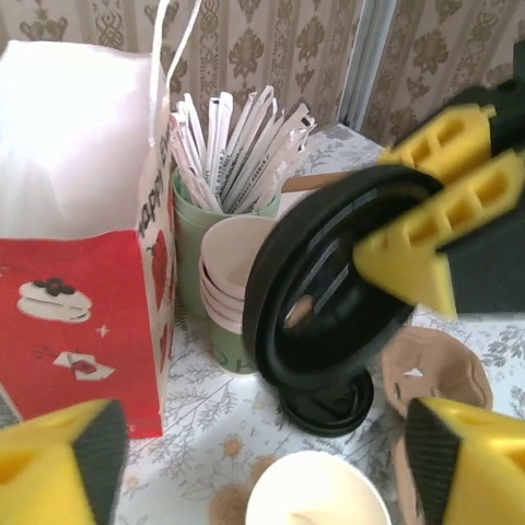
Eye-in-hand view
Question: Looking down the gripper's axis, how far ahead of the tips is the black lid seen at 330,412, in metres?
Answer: Approx. 0.230 metres.

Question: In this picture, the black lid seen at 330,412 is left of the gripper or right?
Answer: Right!

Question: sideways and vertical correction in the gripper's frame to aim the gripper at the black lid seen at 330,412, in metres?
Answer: Right by 0.067 metres, down by 0.231 metres.

